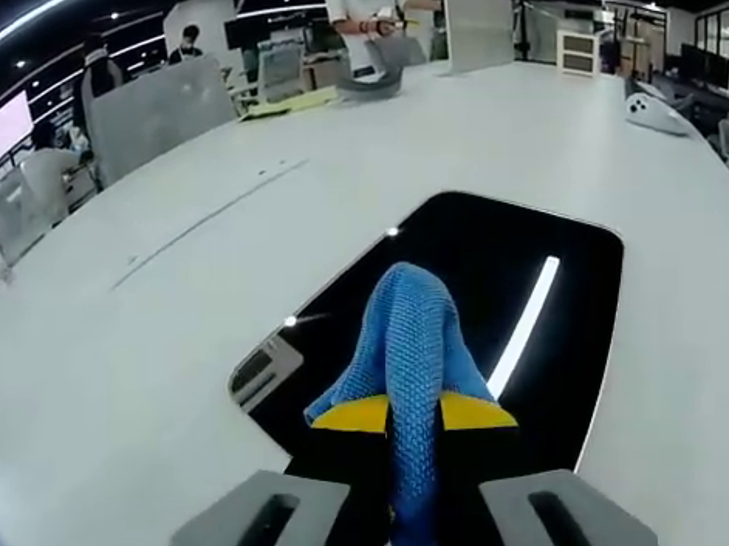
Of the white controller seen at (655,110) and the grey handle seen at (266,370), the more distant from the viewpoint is the white controller.
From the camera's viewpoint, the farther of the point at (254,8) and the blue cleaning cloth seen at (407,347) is the point at (254,8).
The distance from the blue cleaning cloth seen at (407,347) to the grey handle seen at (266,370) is 0.08 m.
